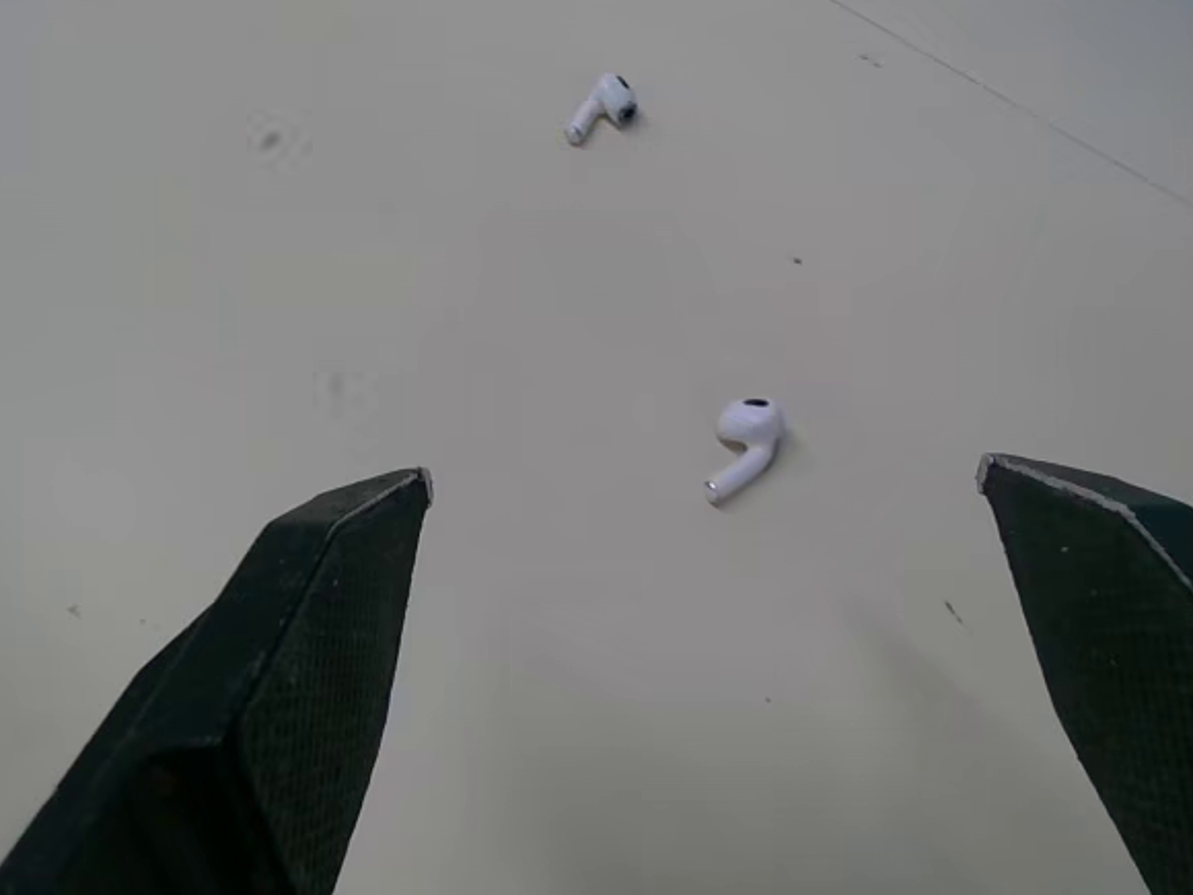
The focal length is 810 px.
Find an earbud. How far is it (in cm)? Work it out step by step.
Location: (753, 420)
Endpoints: (739, 491), (756, 400)
Size in pixels = sqrt((756 - 739)**2 + (491 - 400)**2) = 93 px
Physical size ~ 2.4 cm
Depth = focal length * physical size / size in pixels = 810 * 2.4 / 93 = 20.9 cm
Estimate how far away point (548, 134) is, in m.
0.281
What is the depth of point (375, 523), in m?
0.084
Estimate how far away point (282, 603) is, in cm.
6.6
